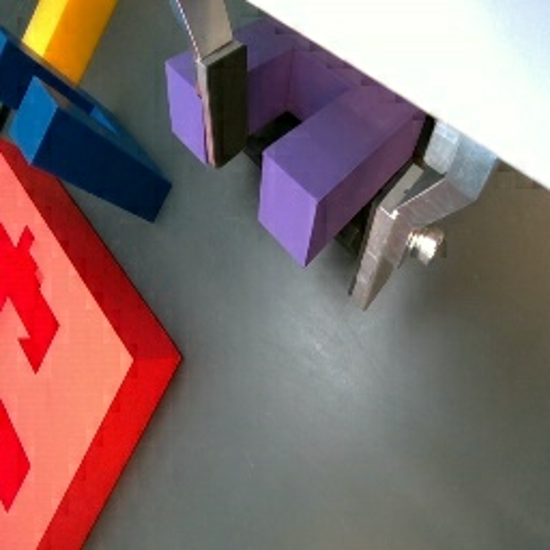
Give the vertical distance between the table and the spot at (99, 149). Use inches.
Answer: 2.7
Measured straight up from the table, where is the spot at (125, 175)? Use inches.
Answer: 1.7
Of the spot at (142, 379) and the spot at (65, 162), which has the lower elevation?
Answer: spot at (142, 379)
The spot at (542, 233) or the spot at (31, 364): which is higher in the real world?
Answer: spot at (31, 364)
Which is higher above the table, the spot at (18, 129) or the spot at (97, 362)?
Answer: spot at (18, 129)
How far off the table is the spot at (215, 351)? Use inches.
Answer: 0.0
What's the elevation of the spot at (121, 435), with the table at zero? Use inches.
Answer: 1.1
